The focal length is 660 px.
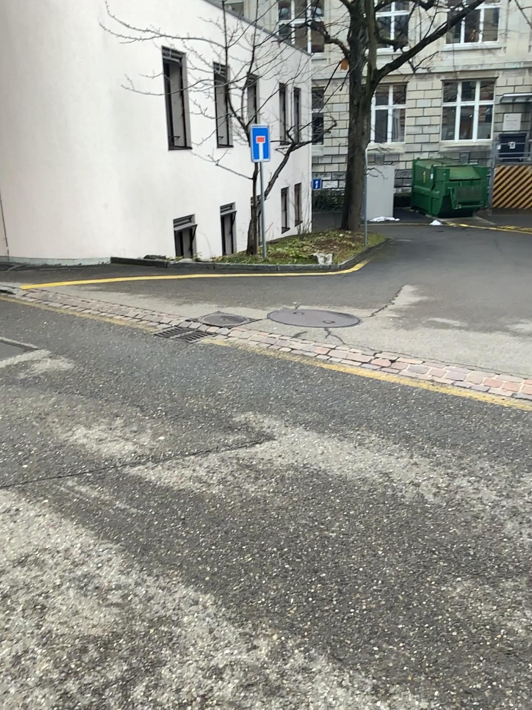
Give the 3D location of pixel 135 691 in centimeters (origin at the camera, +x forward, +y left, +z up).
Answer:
(204, 41, -104)

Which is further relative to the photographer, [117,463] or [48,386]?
[48,386]

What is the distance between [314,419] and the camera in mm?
4057

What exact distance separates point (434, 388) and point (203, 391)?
1.61 meters

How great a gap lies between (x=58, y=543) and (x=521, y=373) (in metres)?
3.58

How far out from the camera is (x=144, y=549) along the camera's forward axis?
9.01 feet

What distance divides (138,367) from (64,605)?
2.66 m

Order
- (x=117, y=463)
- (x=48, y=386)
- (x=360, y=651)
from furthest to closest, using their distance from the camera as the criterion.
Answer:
1. (x=48, y=386)
2. (x=117, y=463)
3. (x=360, y=651)

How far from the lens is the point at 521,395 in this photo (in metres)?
4.52

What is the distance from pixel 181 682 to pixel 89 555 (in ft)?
2.60

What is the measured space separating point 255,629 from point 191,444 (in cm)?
153

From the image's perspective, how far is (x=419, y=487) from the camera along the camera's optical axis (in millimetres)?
3285

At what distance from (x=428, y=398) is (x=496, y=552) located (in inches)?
68.8

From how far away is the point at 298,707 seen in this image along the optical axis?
201 cm

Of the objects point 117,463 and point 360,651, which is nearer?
point 360,651

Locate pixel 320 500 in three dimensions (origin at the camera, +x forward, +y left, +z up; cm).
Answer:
(316, -26, -70)

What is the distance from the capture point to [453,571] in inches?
105

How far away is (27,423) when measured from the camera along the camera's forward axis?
391 cm

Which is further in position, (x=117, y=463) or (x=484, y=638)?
(x=117, y=463)

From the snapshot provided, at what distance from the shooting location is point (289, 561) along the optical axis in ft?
8.84

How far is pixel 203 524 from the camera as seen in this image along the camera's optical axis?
9.65 ft

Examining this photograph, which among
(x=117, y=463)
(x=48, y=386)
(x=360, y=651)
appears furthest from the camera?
(x=48, y=386)

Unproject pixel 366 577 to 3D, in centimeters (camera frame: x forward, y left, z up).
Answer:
(261, -40, -88)
